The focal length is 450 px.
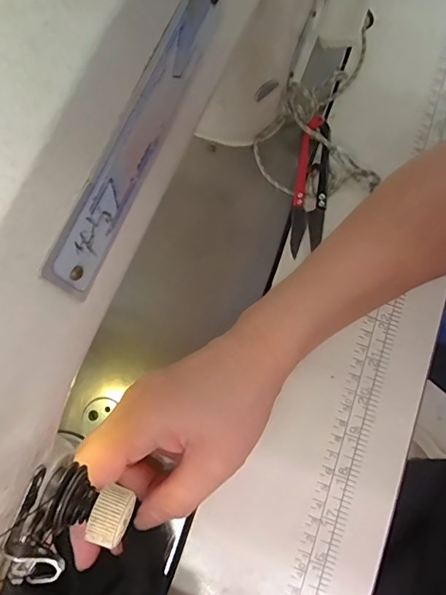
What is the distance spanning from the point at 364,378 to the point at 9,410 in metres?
0.24

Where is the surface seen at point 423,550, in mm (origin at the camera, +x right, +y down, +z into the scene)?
(170, 214, 384)

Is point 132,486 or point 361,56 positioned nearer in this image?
point 132,486

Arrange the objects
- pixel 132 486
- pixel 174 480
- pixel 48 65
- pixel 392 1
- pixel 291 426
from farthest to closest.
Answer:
pixel 392 1 > pixel 291 426 > pixel 132 486 > pixel 174 480 > pixel 48 65

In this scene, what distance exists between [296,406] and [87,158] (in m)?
0.23

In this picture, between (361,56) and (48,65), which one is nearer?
(48,65)

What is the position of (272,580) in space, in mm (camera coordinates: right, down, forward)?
(30, 169, 271)

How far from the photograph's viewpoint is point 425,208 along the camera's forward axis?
0.885ft

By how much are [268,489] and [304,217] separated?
183mm

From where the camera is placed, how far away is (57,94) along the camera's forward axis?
0.10 metres

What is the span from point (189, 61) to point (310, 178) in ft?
0.67

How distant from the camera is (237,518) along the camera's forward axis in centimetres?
27.9

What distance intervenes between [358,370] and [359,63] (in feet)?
0.80

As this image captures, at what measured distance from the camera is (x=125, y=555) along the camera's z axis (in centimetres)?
24.1

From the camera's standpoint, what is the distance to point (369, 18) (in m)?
0.39

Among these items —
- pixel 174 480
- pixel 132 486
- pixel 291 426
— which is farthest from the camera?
pixel 291 426

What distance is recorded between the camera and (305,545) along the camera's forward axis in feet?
0.90

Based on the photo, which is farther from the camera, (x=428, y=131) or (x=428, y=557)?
(x=428, y=557)

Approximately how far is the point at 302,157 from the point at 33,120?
0.857ft

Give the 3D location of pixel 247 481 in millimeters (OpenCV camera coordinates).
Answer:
(15, 116, 284)

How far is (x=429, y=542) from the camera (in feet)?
1.27

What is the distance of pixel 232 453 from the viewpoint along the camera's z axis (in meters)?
0.23

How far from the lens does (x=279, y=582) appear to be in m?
0.27
